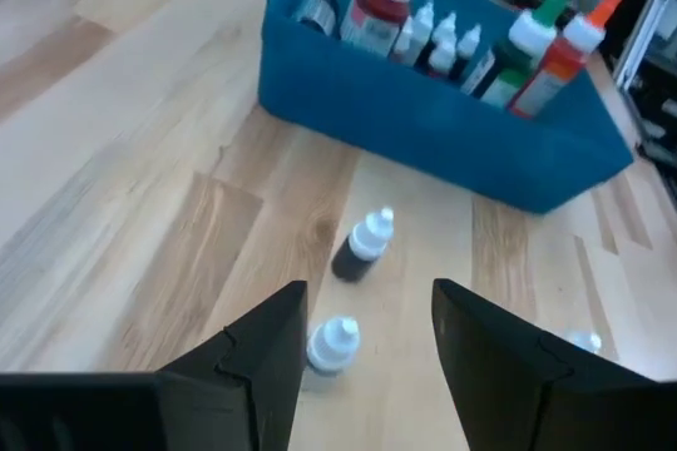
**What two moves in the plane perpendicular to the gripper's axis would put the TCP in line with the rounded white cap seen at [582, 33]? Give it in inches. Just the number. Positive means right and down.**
(+6.9, -3.6)

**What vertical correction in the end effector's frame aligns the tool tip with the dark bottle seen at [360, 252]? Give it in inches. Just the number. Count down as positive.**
+0.9

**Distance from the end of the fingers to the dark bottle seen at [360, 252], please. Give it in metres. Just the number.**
0.087

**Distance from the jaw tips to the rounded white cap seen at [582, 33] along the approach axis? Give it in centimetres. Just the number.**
24.3

